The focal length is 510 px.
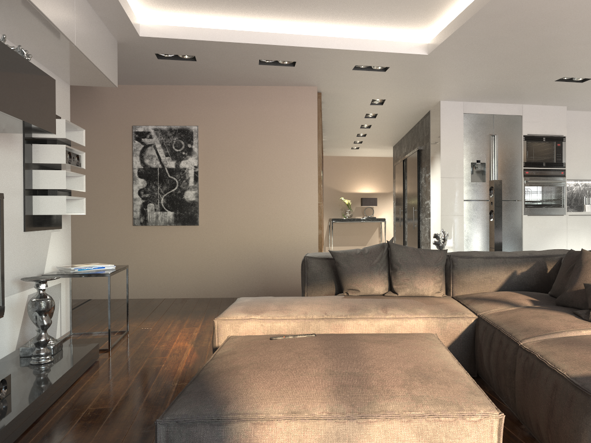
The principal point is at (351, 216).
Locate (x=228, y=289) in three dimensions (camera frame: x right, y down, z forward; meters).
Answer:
(-1.45, 0.86, 5.99)

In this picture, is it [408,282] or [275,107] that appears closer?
[408,282]

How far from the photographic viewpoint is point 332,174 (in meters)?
13.3

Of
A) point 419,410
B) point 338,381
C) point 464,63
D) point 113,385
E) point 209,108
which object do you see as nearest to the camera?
point 419,410

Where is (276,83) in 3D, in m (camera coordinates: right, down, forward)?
(-0.86, -1.54, 5.88)

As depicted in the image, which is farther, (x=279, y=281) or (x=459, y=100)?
(x=459, y=100)

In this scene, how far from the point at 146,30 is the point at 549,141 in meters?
5.38

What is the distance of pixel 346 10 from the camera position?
13.9ft

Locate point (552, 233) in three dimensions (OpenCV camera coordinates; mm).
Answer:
(2840, 246, 7165)

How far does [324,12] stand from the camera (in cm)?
429

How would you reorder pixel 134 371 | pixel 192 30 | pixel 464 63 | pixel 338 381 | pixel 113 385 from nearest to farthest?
pixel 338 381 < pixel 113 385 < pixel 134 371 < pixel 192 30 < pixel 464 63

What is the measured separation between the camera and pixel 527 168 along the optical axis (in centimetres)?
709

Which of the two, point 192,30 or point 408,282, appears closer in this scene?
point 408,282

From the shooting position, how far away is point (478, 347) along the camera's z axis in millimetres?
2893

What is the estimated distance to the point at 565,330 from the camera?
2.41 meters

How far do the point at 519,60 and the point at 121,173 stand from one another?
15.0 feet

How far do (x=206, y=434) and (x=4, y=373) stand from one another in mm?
1991

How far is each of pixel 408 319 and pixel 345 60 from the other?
297 cm

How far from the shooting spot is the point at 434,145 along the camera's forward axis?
7146 mm

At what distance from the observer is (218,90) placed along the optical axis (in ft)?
19.6

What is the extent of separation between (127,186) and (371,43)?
10.8ft

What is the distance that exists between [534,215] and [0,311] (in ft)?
20.4

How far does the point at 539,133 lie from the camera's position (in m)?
7.12
